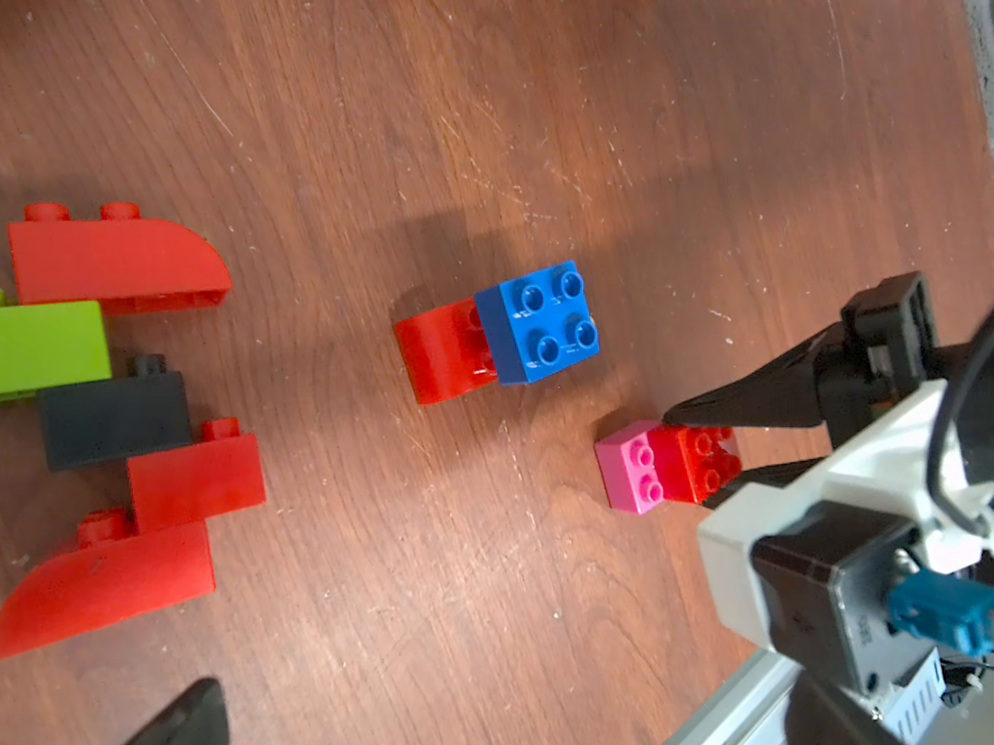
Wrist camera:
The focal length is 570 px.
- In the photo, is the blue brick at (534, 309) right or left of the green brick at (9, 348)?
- right
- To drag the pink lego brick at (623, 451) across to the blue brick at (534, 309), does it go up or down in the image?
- up
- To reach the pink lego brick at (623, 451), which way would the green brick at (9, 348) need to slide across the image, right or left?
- right
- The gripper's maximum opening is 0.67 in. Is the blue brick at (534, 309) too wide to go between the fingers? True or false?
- true
